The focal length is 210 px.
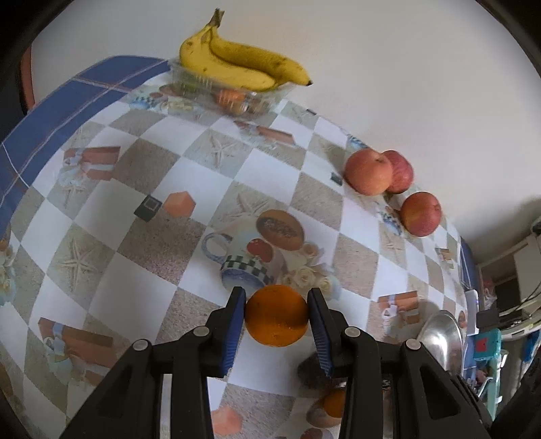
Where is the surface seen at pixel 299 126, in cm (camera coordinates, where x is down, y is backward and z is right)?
(-18.7, -31.2, 4.4)

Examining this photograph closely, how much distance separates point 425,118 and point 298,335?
0.428 metres

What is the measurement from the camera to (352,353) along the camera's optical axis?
68 mm

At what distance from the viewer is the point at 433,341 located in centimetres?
23.7

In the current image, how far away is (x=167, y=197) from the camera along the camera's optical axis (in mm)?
180

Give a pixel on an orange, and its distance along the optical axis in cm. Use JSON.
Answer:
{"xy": [276, 315], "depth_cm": 10.5}

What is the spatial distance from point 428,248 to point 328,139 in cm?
28.0

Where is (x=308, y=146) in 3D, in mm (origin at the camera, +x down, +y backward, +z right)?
(-140, -295, 53)

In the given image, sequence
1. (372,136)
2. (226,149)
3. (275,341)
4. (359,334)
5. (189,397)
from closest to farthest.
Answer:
(189,397)
(359,334)
(275,341)
(226,149)
(372,136)

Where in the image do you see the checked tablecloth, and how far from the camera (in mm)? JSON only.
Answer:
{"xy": [189, 188], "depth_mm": 193}

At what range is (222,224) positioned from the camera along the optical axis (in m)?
0.192

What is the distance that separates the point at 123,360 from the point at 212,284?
116 millimetres

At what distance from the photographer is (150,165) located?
185mm

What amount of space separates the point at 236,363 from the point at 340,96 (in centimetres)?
42.8

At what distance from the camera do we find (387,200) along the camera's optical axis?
324 mm

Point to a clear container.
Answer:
(236, 96)

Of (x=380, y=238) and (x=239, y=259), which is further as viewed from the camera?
(x=380, y=238)

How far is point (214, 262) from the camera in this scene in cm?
17.6

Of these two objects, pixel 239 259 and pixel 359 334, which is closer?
pixel 359 334

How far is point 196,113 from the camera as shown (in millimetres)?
240
